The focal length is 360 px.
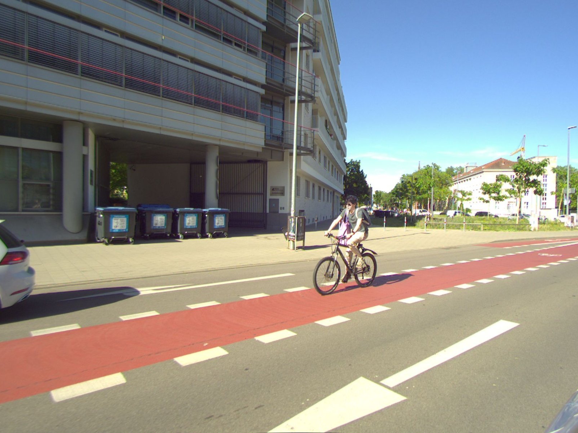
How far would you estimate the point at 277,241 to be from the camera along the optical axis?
15608 mm

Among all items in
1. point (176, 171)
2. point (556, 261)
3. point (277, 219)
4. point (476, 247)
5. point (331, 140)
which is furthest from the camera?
point (331, 140)

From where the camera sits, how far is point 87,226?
13687mm

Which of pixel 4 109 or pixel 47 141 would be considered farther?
pixel 47 141

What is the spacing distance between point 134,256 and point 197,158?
43.1 ft

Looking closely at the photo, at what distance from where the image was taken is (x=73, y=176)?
43.1 feet

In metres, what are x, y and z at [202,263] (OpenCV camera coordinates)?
(-2.41, 1.28, 10.16)

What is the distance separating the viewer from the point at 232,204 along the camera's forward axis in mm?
24035

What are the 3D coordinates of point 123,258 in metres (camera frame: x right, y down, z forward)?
(-4.69, 1.16, 10.35)

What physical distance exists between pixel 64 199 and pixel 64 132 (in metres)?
2.30

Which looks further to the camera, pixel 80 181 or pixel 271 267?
pixel 80 181

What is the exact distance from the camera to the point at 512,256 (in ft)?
40.9

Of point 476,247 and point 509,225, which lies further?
point 509,225

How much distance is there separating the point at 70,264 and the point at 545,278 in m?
11.6

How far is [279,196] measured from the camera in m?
23.1

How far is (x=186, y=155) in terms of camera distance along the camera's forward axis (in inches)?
852

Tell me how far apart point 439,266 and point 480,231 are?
657 inches

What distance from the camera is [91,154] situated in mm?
14972

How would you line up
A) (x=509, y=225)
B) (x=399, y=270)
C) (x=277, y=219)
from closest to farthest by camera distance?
(x=399, y=270) → (x=277, y=219) → (x=509, y=225)

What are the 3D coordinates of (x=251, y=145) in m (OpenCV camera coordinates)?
(-1.96, -3.56, 18.66)

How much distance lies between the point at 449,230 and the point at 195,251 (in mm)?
18711

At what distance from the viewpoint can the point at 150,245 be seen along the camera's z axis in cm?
1326

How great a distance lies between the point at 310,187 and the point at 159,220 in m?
16.9
